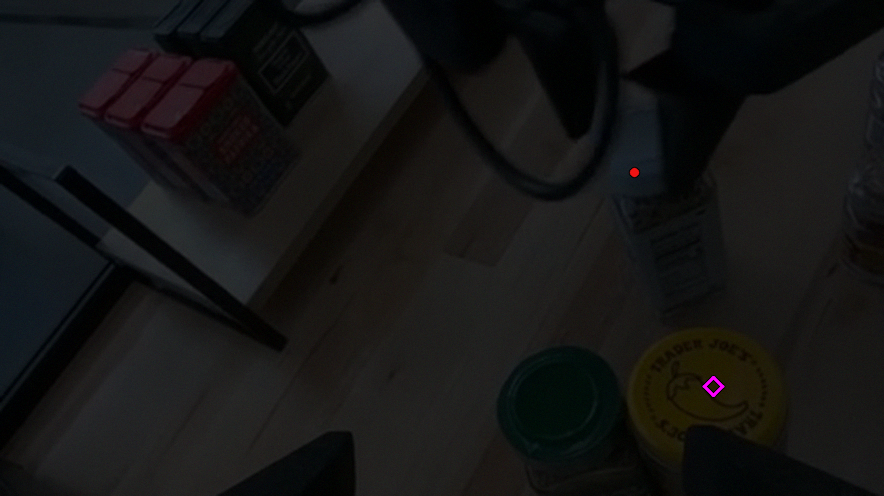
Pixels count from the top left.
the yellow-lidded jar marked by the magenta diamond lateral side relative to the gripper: right
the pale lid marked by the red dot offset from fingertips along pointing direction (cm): 18.6
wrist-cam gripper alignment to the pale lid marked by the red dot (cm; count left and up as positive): [-6.5, 2.6]
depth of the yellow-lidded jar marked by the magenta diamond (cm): 21.5
